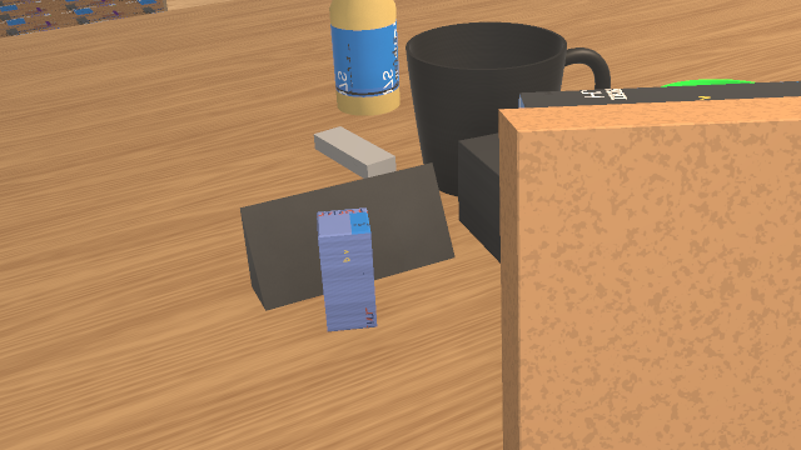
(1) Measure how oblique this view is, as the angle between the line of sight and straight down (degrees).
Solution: 61
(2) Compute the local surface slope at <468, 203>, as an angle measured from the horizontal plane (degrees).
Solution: 90
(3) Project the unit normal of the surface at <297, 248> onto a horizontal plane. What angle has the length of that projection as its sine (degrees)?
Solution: 62
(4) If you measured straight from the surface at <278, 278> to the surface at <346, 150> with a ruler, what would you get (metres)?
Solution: 0.159
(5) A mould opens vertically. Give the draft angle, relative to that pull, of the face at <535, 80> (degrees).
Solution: 5
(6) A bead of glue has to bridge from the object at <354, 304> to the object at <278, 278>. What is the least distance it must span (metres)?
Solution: 0.009
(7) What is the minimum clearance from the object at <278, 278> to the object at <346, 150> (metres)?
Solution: 0.085
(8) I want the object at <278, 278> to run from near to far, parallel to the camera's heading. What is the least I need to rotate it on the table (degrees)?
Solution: 66
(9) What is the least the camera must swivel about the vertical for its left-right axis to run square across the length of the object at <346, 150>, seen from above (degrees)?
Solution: 34
